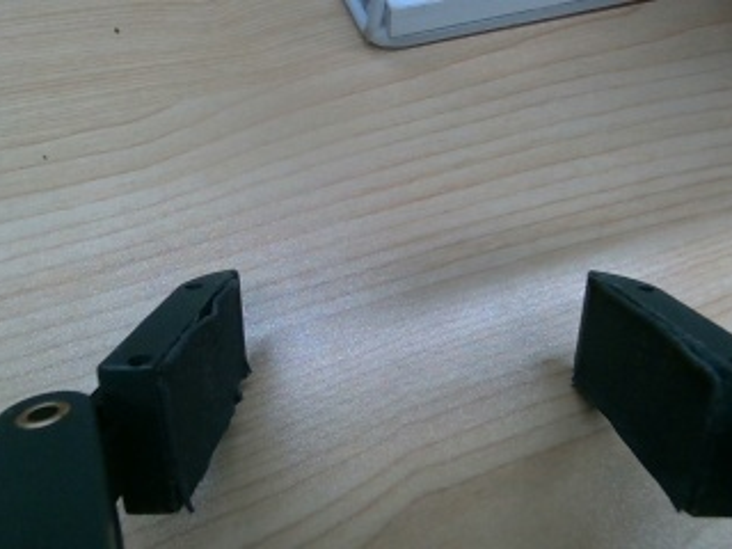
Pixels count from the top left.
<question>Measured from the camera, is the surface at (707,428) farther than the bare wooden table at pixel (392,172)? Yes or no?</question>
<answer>no</answer>
